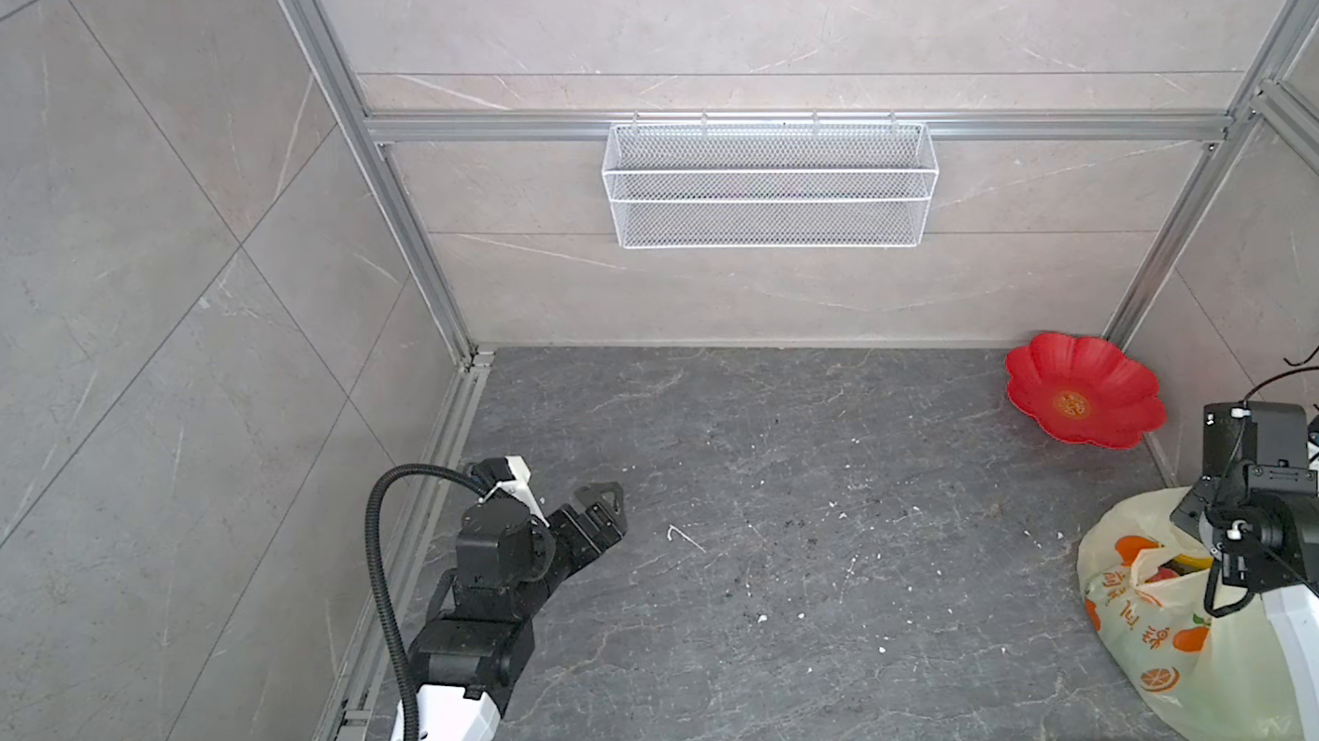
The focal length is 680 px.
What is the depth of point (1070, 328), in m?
1.252
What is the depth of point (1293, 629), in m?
0.441
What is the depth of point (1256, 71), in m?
0.882
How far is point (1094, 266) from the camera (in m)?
1.142
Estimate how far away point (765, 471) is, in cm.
105.8
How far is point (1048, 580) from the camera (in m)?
0.942
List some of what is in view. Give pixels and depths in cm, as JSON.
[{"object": "red flower-shaped plastic bowl", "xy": [1079, 389], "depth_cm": 116.8}, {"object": "white wire mesh basket", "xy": [811, 193], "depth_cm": 95.7}]
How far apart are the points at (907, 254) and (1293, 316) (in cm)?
52.5
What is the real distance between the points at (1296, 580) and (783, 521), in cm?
64.9
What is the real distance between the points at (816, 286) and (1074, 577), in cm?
60.2
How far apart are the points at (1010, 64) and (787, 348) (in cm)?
55.9
